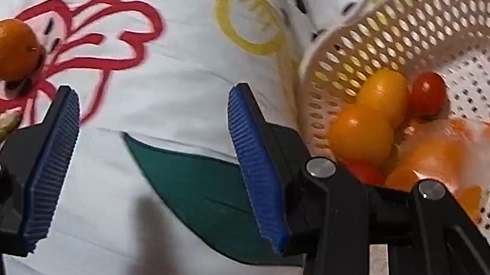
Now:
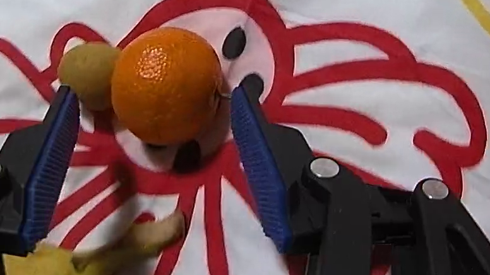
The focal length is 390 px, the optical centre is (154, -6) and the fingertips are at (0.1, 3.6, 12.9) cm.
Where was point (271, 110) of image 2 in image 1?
[59, 49]
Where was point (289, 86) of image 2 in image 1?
[68, 35]
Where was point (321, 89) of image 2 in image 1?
[80, 31]
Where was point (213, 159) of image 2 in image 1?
[36, 84]
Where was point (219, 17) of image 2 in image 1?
[42, 18]
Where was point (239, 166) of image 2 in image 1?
[46, 81]
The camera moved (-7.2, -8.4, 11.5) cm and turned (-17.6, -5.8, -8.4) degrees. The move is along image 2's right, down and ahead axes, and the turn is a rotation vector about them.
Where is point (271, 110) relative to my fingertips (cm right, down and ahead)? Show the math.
Same point in image 1: (59, 49)
Lens distortion: significant, but it mostly cancels in the depth
Without the rotation = (59, 49) rotated by (17.6, 5.8, 8.4) degrees = (101, -83)
Parallax in y = -83 - 110 = -193 px
Pixels from centre = -83 - (-6) = -77 px
Depth = (focal length * move down - pixels from centre * move ahead) / parallax = (390 * (-8.4) - (-77) * 11.5) / (-193) = (-3276 - (-885.5)) / (-193) = -2390.5 / (-193) = 12.4 cm
Right of the camera ~ 4.0 cm
Down from the camera ~ 4.0 cm
Offset = (right, down, depth) - fingertips = (4.0, 4.0, 12.4) - (0.1, 3.6, 12.9) = (3.9, 0.4, -0.5) cm
Between the fingers? maybe
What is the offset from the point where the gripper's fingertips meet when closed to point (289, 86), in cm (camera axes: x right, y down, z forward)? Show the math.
Same point in image 1: (68, 35)
Lens distortion: significant, but it mostly cancels in the depth
Without the rotation = (68, 35) rotated by (17.6, 5.8, 8.4) degrees = (111, -96)
Parallax in y = -96 - 86 = -182 px
Pixels from centre = -96 - (-6) = -90 px
Depth = (focal length * move down - pixels from centre * move ahead) / parallax = (390 * (-8.4) - (-90) * 11.5) / (-182) = (-3276 - (-1035)) / (-182) = -2241 / (-182) = 12.3 cm
Right of the camera ~ 4.6 cm
Down from the camera ~ 3.1 cm
Offset = (right, down, depth) - fingertips = (4.6, 3.1, 12.3) - (0.1, 3.6, 12.9) = (4.5, -0.5, -0.6) cm
Between the fingers? maybe
